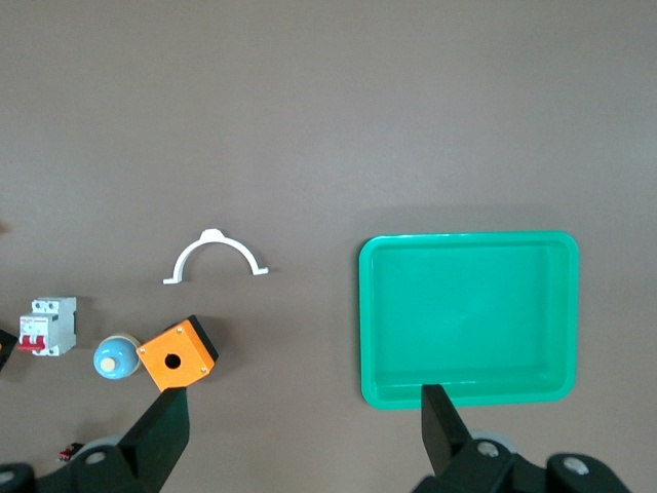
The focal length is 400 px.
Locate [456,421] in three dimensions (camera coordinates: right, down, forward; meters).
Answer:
(0.038, 0.053, 0.120)

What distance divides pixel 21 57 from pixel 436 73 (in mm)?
589

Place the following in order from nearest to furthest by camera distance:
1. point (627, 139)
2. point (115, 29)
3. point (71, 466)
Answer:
point (71, 466) → point (115, 29) → point (627, 139)

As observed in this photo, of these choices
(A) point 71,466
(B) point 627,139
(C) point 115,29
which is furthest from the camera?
(B) point 627,139

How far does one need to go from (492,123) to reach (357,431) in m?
0.52

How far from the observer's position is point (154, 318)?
590mm

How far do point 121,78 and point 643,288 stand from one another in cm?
85.2

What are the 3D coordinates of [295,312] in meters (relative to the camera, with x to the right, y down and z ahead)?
(-0.054, 0.097, 0.600)

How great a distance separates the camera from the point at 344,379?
61.3 centimetres

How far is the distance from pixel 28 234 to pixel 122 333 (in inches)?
7.71

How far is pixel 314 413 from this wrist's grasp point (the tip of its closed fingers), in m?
0.49

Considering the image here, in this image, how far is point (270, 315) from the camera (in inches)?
23.57

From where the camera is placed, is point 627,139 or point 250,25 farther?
point 627,139

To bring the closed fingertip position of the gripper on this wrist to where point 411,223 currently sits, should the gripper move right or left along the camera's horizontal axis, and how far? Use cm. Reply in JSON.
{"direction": "right", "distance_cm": 13.1}

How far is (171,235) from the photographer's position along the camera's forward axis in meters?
0.58

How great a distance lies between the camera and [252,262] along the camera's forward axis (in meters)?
0.57

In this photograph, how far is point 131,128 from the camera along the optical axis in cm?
56.6

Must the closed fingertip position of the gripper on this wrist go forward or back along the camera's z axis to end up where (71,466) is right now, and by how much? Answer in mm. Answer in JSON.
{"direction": "back", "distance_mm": 63}

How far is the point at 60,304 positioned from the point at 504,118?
693 millimetres

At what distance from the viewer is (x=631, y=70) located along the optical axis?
0.60 meters

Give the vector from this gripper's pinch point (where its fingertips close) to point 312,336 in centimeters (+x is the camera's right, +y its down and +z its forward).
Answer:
(-1.7, 7.4, 44.1)

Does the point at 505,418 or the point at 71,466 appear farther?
the point at 505,418

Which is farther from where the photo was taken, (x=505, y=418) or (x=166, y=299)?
(x=505, y=418)

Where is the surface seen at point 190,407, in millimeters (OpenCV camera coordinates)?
(-215, 243, 603)

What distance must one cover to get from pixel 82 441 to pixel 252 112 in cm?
55.8

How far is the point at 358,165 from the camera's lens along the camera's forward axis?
1.927 feet

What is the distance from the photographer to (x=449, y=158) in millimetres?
593
